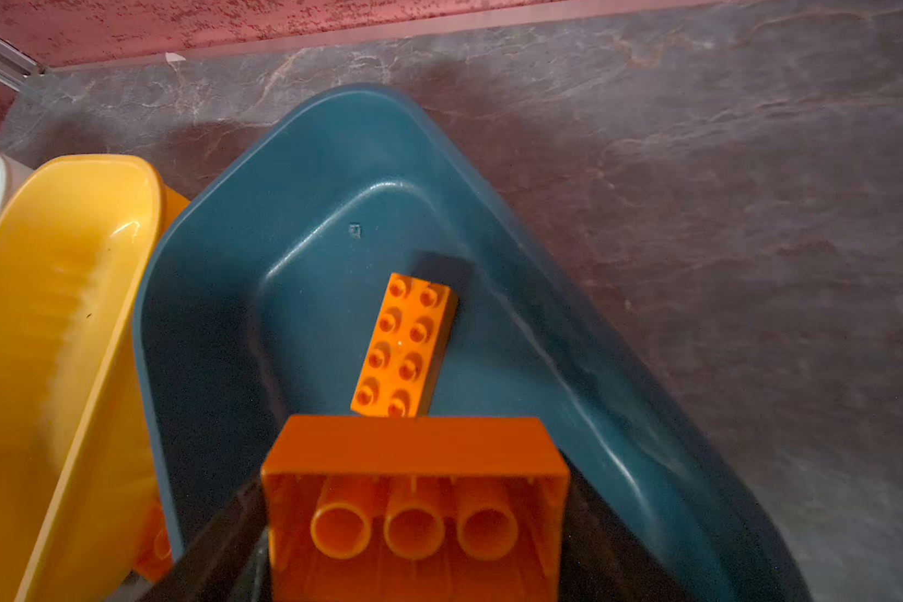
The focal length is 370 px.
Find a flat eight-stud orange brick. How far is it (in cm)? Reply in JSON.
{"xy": [403, 343], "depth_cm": 16.9}
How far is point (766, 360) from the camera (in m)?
0.141
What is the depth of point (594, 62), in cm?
20.0
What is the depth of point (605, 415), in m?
0.144
